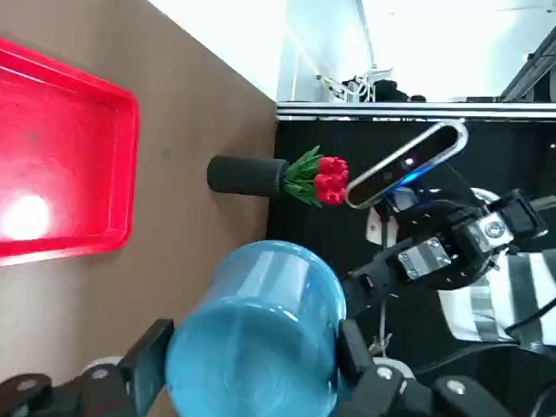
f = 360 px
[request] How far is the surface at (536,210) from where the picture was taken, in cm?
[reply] Approx. 30.1 cm
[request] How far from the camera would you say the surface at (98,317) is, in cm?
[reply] Approx. 61.6 cm
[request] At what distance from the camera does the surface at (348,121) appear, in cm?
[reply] Approx. 124.0 cm
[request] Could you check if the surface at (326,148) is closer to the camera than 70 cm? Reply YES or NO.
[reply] NO
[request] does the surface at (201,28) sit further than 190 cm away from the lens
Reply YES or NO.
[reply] NO
